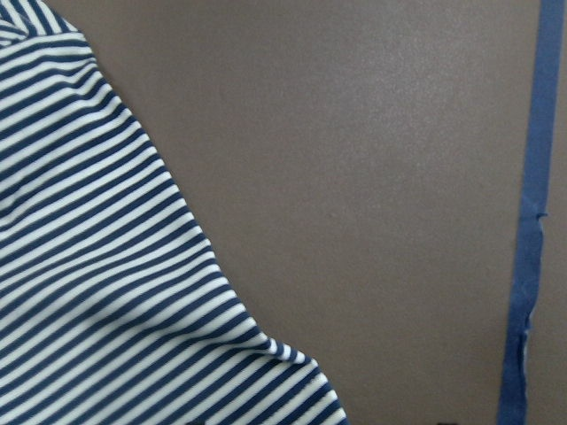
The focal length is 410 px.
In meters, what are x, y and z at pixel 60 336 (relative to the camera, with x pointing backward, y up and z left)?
(-0.150, -0.046, 0.082)

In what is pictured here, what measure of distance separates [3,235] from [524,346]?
7.83 inches

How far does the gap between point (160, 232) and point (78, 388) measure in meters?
0.063

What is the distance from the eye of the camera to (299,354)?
0.489ft

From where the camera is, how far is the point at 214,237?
0.523 feet

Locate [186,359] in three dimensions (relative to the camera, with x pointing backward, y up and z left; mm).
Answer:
(-149, -54, 36)

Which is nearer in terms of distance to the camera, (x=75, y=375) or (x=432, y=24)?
(x=75, y=375)

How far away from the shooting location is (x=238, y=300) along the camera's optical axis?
0.148m

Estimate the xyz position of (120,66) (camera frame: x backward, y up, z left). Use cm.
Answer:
(-17.3, 6.1, 6.9)

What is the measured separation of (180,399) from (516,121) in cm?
16.8

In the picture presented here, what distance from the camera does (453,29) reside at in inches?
6.78

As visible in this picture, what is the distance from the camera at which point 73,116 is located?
0.162 metres

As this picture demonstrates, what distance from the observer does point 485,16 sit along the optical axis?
173 mm

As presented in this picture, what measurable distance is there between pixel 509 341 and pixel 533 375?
15 mm

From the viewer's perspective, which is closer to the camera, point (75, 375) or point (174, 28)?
point (75, 375)

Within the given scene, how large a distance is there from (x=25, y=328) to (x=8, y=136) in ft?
0.236

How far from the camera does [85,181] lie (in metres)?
0.161

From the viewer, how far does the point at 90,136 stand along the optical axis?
0.163 metres

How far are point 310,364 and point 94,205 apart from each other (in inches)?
4.02

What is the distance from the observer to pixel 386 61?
170 mm
